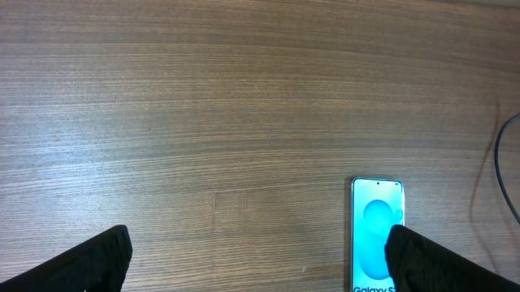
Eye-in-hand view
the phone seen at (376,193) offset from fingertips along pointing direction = 7.9 inches
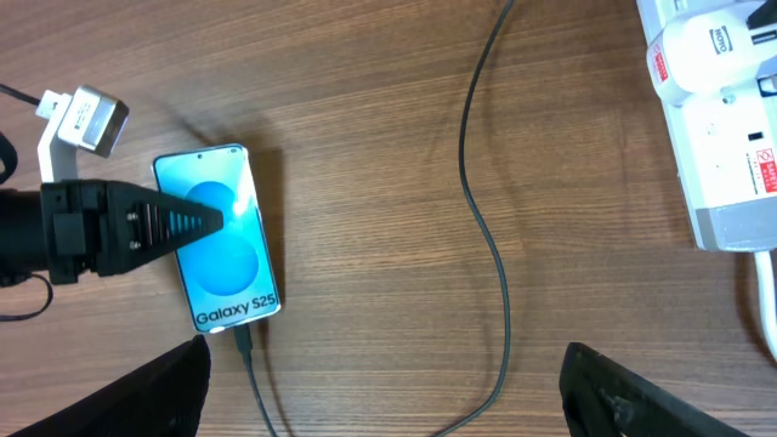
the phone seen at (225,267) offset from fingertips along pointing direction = 7.7 inches
